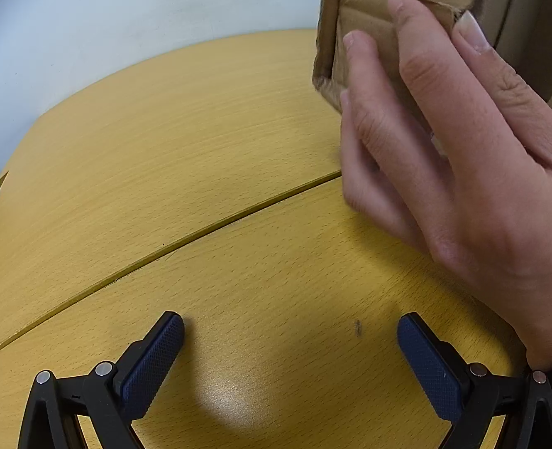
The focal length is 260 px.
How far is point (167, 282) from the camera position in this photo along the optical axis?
14.1cm

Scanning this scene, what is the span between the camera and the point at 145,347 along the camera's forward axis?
81 millimetres

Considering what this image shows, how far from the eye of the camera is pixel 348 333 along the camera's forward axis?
11.8 cm

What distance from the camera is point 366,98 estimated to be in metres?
0.08

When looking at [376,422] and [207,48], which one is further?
[207,48]

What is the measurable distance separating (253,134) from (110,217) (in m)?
0.15

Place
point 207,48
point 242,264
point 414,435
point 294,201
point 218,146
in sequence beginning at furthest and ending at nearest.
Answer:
point 207,48
point 218,146
point 294,201
point 242,264
point 414,435

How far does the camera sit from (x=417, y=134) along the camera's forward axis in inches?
2.92

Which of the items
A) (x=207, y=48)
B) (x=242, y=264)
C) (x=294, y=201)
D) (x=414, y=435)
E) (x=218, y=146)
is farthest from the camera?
(x=207, y=48)

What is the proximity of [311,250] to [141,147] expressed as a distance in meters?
0.21

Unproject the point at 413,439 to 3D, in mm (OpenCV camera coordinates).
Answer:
(65, 103, 77)

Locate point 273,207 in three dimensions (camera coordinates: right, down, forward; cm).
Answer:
(-0.2, -1.2, 17.4)

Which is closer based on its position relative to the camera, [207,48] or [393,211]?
[393,211]

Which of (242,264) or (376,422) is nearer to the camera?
(376,422)

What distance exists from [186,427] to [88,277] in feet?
0.40

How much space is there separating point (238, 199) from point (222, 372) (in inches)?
4.52

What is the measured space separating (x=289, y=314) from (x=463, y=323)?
104 mm

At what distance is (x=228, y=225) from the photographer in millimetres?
166

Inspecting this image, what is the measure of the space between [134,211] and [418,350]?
20.5 cm

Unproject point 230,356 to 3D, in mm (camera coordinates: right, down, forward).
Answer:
(-23, 65, 113)

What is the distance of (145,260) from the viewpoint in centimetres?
15.1

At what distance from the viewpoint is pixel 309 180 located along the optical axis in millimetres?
189

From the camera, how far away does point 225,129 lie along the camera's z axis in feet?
0.81
